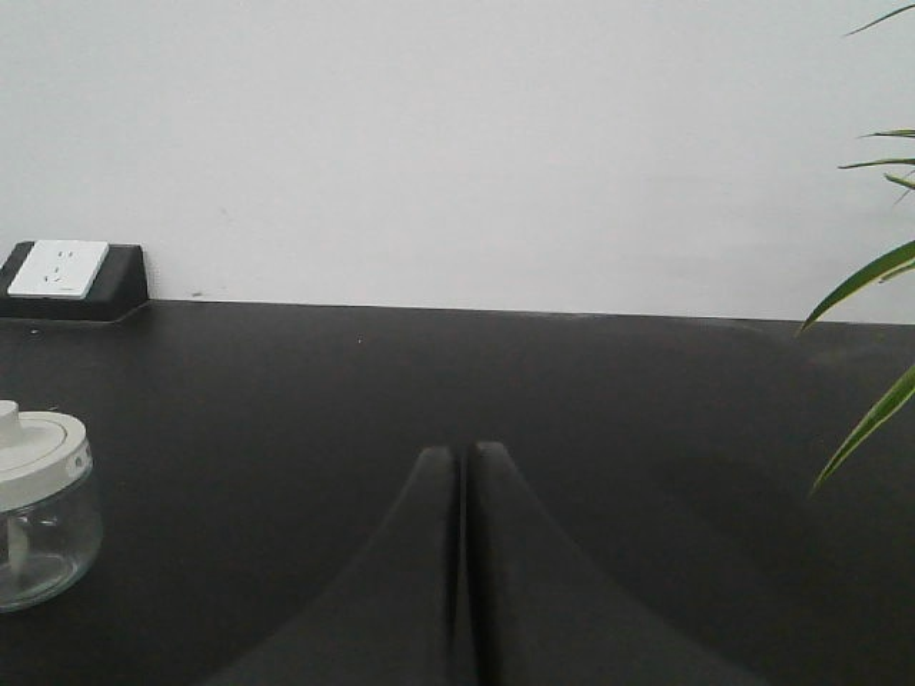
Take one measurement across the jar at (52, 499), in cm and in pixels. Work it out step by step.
Actual span ≈ 9.8 cm
Edge pixels: (52, 412), (52, 598)
Span in pixels = 598 - 412 = 186 px
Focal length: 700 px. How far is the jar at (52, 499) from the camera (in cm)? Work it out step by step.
Distance = focal length · actual span / span in pixels = 700 · 9.8 / 186 = 36.9 cm
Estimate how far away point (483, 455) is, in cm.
11.4
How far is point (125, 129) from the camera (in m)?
0.827
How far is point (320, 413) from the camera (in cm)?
59.4
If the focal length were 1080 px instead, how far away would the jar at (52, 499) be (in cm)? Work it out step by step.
Distance = focal length · actual span / span in pixels = 1080 · 9.8 / 186 = 56.9 cm
